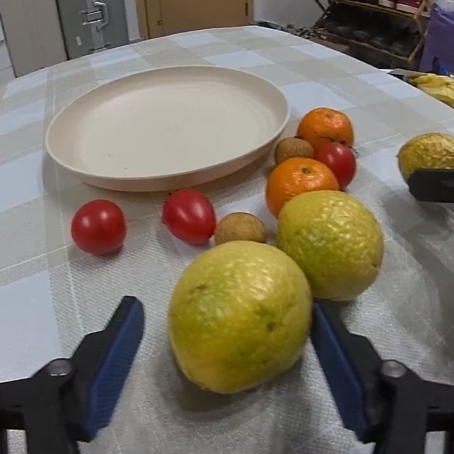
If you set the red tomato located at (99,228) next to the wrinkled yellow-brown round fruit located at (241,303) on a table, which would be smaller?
red tomato
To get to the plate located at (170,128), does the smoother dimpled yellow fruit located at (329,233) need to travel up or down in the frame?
up
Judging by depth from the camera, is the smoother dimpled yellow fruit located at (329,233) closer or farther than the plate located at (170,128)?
closer
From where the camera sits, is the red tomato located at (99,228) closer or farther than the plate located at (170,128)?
closer
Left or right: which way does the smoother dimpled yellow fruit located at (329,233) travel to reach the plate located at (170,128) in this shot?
left
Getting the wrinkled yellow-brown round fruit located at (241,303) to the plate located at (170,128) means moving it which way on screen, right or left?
left
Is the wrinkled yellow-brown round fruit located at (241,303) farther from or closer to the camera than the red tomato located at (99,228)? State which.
closer
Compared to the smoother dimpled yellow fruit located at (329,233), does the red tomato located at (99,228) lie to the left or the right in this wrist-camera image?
left
